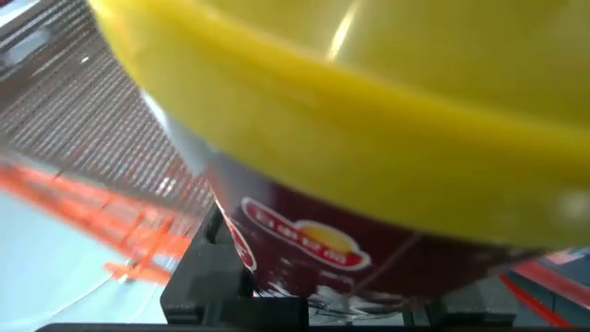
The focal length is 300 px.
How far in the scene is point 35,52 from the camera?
50.7 centimetres

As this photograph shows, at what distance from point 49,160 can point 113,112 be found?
0.11 metres

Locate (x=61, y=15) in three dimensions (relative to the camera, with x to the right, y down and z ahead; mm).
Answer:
(-385, -254, 515)

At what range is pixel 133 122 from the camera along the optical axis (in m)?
0.47

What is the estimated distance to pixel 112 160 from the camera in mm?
436

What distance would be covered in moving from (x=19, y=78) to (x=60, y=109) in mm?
95

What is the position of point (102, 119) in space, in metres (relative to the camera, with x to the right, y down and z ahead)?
(-0.289, -0.074, 0.470)

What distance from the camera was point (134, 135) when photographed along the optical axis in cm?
45.6

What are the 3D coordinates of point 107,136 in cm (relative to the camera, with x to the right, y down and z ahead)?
(-27.4, -4.7, 45.5)

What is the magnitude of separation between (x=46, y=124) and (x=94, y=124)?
7.0cm

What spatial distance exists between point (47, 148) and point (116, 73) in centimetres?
15.9

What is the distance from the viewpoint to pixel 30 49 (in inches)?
19.80

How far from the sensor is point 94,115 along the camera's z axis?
472 millimetres

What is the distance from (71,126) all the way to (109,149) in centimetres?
7.8

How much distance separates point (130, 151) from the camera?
0.44 metres

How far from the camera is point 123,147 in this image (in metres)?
0.45

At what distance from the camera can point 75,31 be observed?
531 mm
